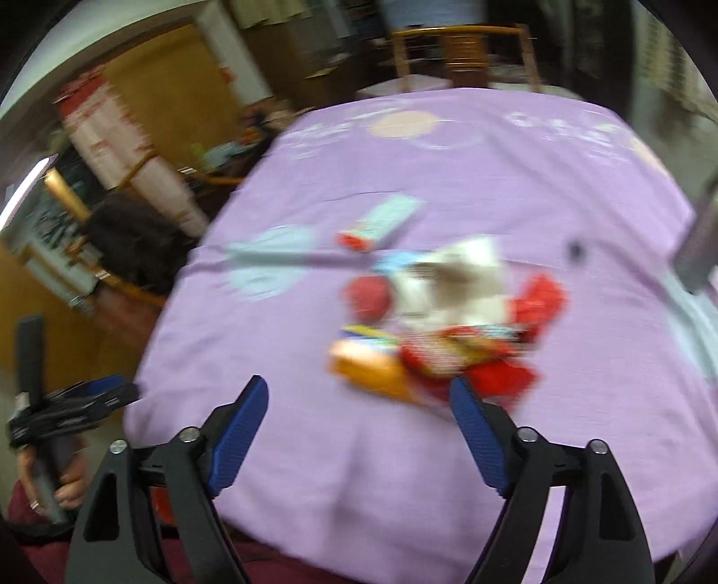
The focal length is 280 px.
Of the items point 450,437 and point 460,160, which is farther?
point 460,160

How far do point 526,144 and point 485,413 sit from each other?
48.2cm

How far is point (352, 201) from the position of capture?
0.389 meters

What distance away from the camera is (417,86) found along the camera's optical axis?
130.4 centimetres

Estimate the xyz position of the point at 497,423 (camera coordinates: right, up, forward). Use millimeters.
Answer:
(43, -37, 74)

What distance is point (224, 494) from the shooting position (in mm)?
215

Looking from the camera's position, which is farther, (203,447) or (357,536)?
(357,536)

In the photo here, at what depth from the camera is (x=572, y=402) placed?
17.5 centimetres

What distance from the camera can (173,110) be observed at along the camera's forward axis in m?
1.252

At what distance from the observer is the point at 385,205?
32.7cm

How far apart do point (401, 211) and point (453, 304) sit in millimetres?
156

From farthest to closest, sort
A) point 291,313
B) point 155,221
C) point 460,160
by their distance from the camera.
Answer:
point 155,221 > point 460,160 > point 291,313

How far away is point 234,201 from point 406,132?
377 mm

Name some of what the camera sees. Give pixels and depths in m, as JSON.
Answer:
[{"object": "lilac-clothed bench", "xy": [314, 449], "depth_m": 0.225}]

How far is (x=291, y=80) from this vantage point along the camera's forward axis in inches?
65.52

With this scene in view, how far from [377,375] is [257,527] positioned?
19.8 centimetres

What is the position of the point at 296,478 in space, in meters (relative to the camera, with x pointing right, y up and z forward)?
(-0.059, -0.157, 0.214)

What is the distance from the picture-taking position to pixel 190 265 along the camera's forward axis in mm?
425
